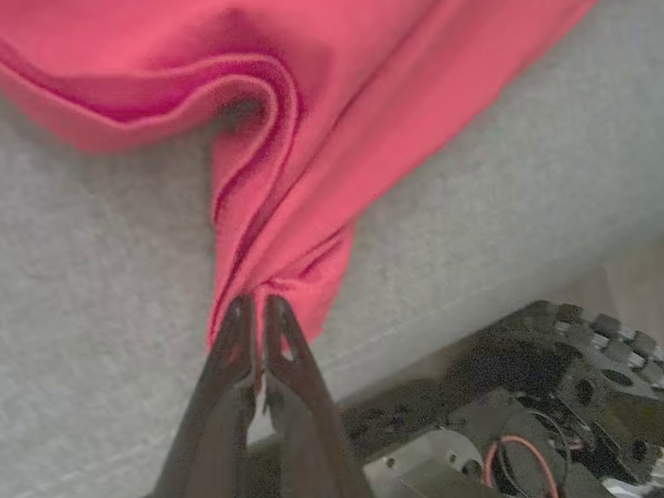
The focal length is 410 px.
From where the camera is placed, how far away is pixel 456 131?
0.143m

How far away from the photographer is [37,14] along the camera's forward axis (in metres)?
0.086

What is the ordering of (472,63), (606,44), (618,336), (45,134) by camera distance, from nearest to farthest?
1. (45,134)
2. (472,63)
3. (606,44)
4. (618,336)

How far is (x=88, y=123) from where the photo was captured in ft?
0.290

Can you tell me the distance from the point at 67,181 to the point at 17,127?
0.057 ft

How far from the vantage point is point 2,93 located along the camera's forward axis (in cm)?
8.6

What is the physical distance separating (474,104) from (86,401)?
5.87 inches

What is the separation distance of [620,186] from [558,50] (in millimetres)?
68

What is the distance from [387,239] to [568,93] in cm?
9.8

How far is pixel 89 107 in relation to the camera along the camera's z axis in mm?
90

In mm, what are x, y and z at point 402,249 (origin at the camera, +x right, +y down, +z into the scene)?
(23, 0, 143)

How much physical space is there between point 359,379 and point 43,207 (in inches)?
4.69

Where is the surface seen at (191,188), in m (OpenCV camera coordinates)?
(-0.038, -0.017, 0.108)

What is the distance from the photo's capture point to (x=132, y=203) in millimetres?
101

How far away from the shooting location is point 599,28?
181 millimetres

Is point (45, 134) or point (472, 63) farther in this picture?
point (472, 63)

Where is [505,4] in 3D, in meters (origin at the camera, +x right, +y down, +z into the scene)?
(0.054, -0.077, 0.141)

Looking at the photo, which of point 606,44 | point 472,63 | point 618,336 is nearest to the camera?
point 472,63

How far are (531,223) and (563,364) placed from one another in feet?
1.171

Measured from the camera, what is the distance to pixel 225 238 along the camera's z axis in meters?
0.107

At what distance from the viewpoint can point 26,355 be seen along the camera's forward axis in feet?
0.295

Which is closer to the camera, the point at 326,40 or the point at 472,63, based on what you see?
the point at 326,40

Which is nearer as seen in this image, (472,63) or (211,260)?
(211,260)
